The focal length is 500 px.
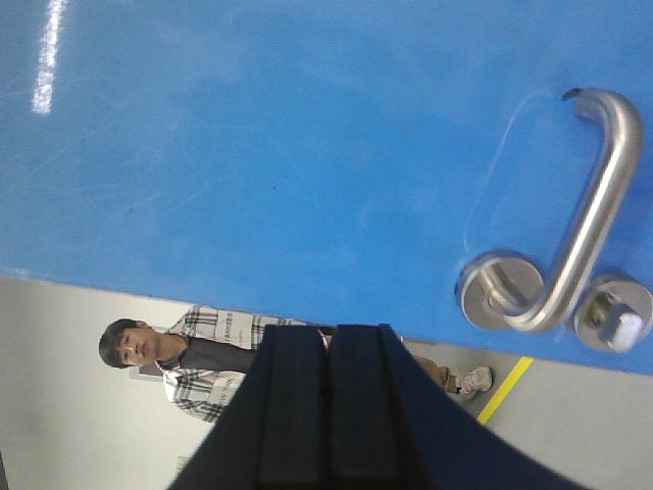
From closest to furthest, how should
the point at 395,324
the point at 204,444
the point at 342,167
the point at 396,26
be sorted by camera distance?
the point at 204,444
the point at 396,26
the point at 342,167
the point at 395,324

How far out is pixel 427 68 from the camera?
242 mm

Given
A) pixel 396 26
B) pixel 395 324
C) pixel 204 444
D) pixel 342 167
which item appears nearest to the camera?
pixel 204 444

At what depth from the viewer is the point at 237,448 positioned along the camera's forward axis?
0.078 meters

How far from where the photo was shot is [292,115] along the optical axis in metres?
0.251

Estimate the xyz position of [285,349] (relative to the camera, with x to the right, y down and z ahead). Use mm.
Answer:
(-8, 25, 104)

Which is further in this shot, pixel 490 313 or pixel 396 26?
pixel 490 313

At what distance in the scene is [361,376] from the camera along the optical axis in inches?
3.79

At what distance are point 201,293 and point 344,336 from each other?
197mm

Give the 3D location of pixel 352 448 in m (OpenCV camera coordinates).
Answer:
(0.004, 0.033, 0.077)

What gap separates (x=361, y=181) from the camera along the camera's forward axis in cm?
26.6

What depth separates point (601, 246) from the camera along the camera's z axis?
21.3cm

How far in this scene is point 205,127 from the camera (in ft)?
0.827

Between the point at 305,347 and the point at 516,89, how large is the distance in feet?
0.644

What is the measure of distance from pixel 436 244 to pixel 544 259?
6.3 centimetres

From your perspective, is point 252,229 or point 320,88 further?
point 252,229

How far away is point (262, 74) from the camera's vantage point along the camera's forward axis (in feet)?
0.794

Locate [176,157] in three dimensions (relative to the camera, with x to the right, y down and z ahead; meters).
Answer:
(-0.076, -0.037, 0.258)

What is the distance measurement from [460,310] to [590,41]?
0.506ft

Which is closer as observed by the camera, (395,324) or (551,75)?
(551,75)

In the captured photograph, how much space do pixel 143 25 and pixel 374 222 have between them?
0.486 feet

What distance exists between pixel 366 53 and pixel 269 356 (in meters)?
0.178

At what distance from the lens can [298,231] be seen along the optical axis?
277 mm
